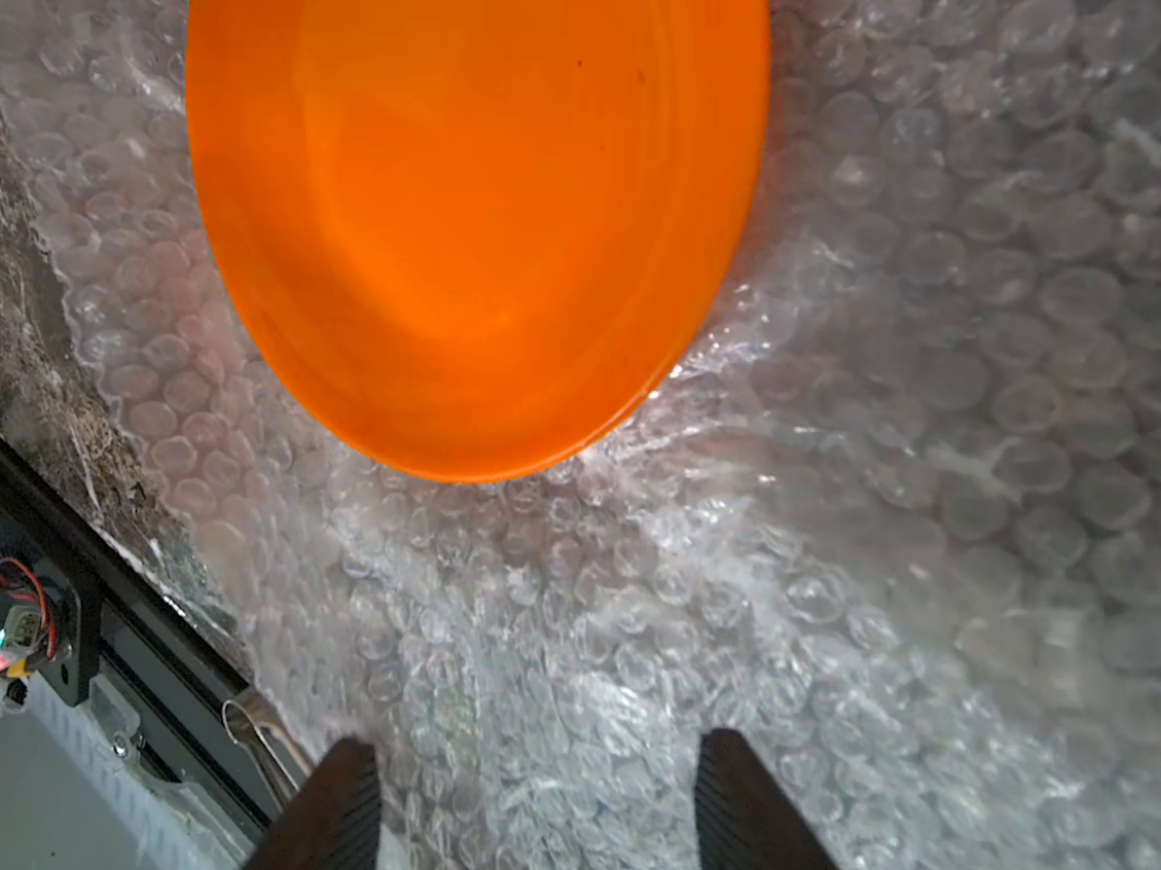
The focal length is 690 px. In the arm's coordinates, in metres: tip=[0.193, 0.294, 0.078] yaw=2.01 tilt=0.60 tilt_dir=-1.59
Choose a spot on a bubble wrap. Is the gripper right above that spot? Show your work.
Bubble wrap: at (1049, 516)
Where the gripper would land: (701, 566)
Offset right in the picture ≈ 0.059 m
Offset up in the picture ≈ 0.023 m
Picture right, in the arm's axes = (cos(yaw), sin(yaw)) = (cos(2.01), sin(2.01)) = (-0.425, 0.905)
Picture up, in the arm's axes = (-sin(yaw), cos(yaw)) = (-0.905, -0.425)
Move = offset right · picture right + offset up · picture up = 0.059 · (-0.425, 0.905) + 0.023 · (-0.905, -0.425) = (-0.046, 0.044) m
Goal = tip + move = (0.193, 0.294) + (-0.046, 0.044) = (0.147, 0.338) m
Distance to move = √((-0.046)² + 0.044²) = 0.064 m
Lined up (within 0.02 m)? 0.064 ≥ 0.02, so no
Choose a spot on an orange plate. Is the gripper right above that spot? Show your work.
Orange plate: at (480, 62)
Where the gripper would land: (701, 566)
Offset right in the picture ≈ -0.053 m
Offset up in the picture ≈ 0.100 m
Picture right, in the arm's axes = (cos(yaw), sin(yaw)) = (cos(2.01), sin(2.01)) = (-0.425, 0.905)
Picture up, in the arm's axes = (-sin(yaw), cos(yaw)) = (-0.905, -0.425)
Move = offset right · picture right + offset up · picture up = -0.053 · (-0.425, 0.905) + 0.100 · (-0.905, -0.425) = (-0.068, -0.090) m
Goal = tip + move = (0.193, 0.294) + (-0.068, -0.090) = (0.125, 0.204) m
Distance to move = √((-0.068)² + (-0.090)²) = 0.113 m
Lined up (within 0.02 m)? 0.113 ≥ 0.02, so no
